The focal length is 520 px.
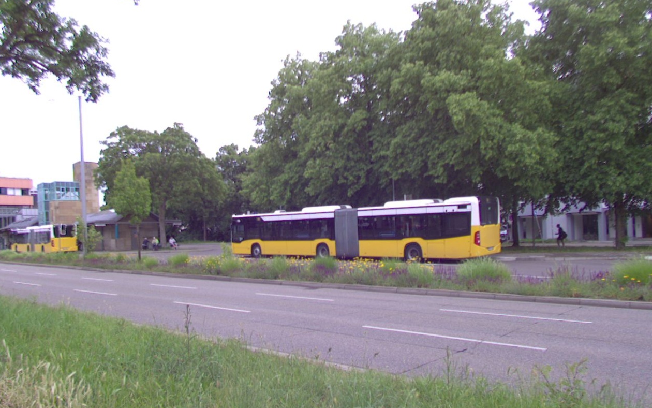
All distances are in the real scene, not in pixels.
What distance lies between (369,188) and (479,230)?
1146 centimetres

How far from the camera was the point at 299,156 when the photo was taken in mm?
37046

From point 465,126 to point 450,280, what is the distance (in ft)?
34.4

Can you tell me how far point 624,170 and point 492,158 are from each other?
6.48m

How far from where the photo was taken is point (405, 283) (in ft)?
52.0

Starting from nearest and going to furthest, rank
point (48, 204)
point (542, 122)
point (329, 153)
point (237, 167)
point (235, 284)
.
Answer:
point (235, 284), point (542, 122), point (329, 153), point (48, 204), point (237, 167)

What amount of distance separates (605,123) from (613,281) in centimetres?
1610

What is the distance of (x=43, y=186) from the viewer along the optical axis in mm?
66675

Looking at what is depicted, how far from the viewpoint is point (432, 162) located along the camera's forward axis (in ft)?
90.5

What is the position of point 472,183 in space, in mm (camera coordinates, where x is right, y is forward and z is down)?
(8120, 29712, -1081)

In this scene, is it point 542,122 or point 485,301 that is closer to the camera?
point 485,301

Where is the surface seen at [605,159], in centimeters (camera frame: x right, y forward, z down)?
(1359, 2661, -206)

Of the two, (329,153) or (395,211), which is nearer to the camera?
(395,211)

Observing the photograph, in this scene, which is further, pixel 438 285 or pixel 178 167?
pixel 178 167

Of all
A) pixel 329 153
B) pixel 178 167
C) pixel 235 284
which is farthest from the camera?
pixel 178 167

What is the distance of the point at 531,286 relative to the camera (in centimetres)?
1370

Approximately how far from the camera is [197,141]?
5113 centimetres

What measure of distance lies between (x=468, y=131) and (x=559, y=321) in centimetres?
1618

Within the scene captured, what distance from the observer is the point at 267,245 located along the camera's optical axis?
32.9 metres

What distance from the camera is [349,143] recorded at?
31908mm

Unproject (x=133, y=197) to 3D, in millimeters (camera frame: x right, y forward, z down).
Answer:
(-10559, 27685, -355)

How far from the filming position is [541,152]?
82.7 ft

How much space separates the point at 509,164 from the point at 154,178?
36.9 meters
